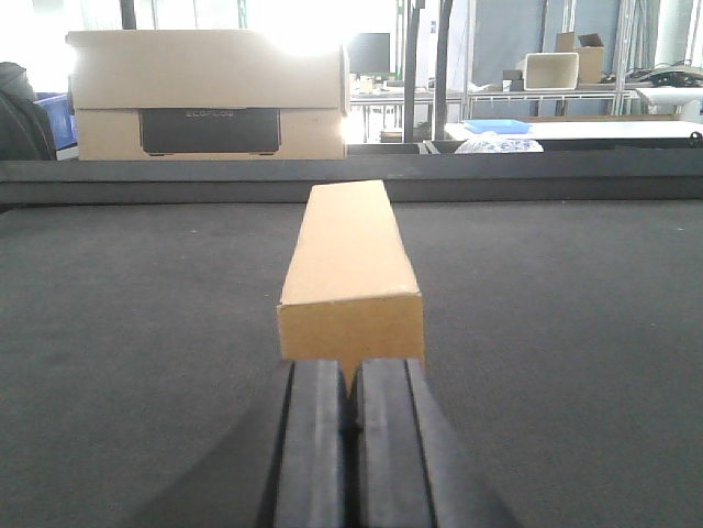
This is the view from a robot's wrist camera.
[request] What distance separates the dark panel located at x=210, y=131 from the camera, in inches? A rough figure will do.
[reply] 37
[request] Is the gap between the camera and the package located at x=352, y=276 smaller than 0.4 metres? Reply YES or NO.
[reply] YES.
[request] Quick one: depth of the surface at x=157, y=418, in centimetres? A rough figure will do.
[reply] 38
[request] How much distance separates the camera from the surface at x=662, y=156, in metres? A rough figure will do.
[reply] 0.92
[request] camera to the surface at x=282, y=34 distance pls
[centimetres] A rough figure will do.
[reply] 92
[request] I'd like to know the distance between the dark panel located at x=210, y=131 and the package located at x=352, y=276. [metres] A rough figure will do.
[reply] 0.80
